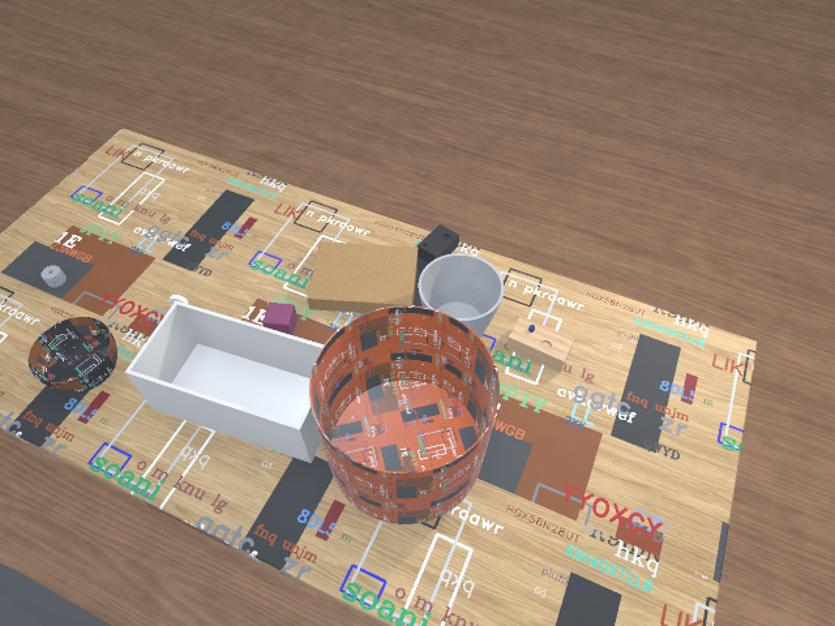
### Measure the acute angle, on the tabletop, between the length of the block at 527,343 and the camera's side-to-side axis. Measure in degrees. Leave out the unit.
28

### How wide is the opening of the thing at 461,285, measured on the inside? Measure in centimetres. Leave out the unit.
12.0

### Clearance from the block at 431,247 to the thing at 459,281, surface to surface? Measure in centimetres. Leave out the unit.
6.8

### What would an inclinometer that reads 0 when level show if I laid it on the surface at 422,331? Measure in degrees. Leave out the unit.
90

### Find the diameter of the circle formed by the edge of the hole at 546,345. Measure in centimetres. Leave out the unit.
1.7

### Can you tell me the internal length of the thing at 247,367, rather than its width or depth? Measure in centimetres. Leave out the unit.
24.5

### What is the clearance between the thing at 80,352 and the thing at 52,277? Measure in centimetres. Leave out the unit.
12.2

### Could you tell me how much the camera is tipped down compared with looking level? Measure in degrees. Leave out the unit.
54

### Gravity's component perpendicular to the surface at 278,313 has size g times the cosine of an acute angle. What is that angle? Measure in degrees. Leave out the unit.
0

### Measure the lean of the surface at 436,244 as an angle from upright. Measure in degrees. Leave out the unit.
88

